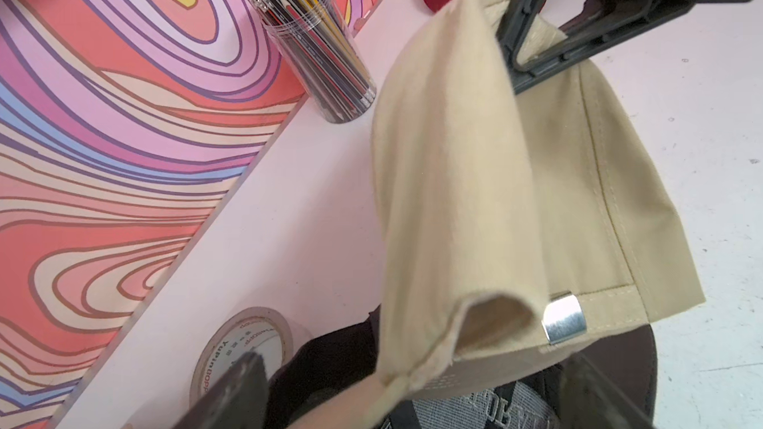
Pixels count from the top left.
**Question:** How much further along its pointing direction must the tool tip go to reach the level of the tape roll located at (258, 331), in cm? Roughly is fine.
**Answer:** 19 centimetres forward.

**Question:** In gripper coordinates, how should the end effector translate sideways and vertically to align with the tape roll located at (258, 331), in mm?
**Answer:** Shift 139 millimetres to the left and 209 millimetres down.

